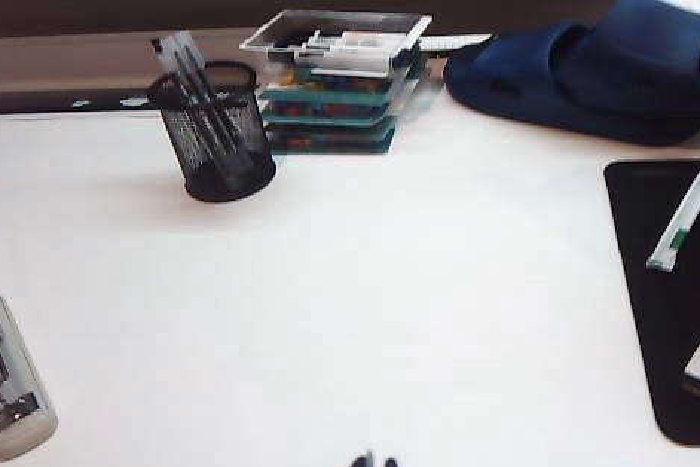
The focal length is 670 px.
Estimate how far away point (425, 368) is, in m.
0.433
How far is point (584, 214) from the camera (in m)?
0.546
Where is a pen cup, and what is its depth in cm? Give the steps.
Location: (216, 133)
Edge pixels: (172, 146), (260, 118)
Size in the image = √((260 − 172)² + (146 − 118)²) = 92 px
Physical size ≈ 7.9 cm
Depth = focal length × physical size / size in the image = 670 × 7.9 / 92 = 57.5 cm
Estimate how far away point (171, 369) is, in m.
0.450
